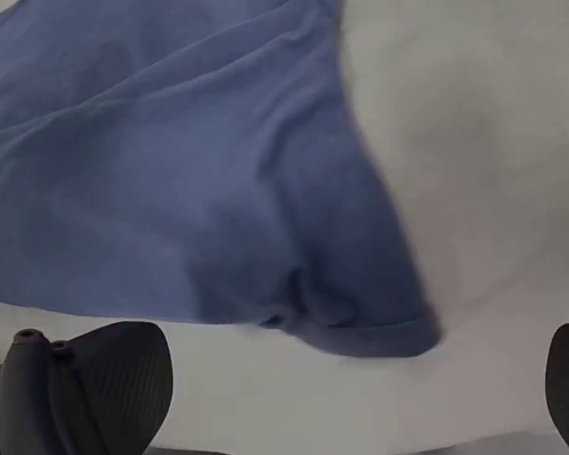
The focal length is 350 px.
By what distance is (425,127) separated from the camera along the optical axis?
15.2 centimetres

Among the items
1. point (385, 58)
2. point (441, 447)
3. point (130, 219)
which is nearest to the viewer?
point (441, 447)

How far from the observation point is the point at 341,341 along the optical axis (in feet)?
0.475

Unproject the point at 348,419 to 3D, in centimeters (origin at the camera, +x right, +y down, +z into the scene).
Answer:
(2.3, 8.4, 13.8)

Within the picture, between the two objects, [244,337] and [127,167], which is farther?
[127,167]

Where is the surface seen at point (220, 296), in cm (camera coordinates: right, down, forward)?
(-3.0, 3.2, 16.3)

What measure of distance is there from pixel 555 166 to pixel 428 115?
68 mm

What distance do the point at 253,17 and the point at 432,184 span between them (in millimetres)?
151

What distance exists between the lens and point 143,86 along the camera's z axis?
0.204m

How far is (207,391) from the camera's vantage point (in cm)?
15.9

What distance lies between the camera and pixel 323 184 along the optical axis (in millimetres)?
161

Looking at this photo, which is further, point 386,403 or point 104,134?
point 104,134

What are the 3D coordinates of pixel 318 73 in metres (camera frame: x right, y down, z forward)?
(0.016, -0.081, 0.174)

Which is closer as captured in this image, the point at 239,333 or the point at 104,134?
the point at 239,333

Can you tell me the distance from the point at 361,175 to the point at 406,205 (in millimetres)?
25

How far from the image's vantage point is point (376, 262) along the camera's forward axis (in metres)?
0.146

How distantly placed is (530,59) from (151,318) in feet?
0.797

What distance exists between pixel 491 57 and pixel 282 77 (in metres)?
0.116

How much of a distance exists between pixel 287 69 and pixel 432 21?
88mm

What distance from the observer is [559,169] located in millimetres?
129

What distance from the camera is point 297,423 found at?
0.474 feet

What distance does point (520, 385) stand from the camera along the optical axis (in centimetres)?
11.9

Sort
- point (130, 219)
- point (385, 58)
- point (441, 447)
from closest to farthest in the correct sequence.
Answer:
point (441, 447), point (385, 58), point (130, 219)
